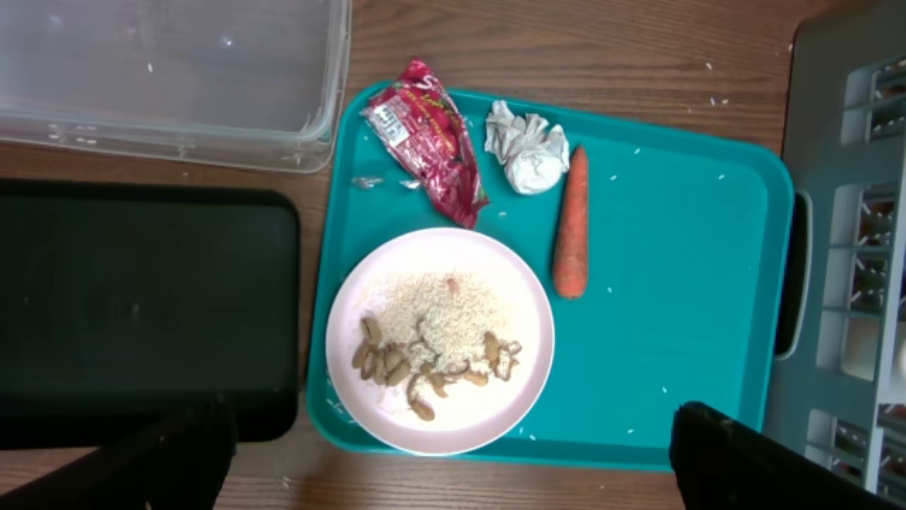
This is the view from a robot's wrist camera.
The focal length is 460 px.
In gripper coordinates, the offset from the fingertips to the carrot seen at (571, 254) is 3.8 inches to the right, 3.7 inches down and 10.8 inches forward.
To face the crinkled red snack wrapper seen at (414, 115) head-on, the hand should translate 1.3 inches to the left and 0.4 inches up.
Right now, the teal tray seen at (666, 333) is 15.1 inches from the gripper tips.
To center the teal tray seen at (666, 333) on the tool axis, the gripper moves 7.7 inches to the right and 7.0 inches down.
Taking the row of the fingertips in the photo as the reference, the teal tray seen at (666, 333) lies above it.
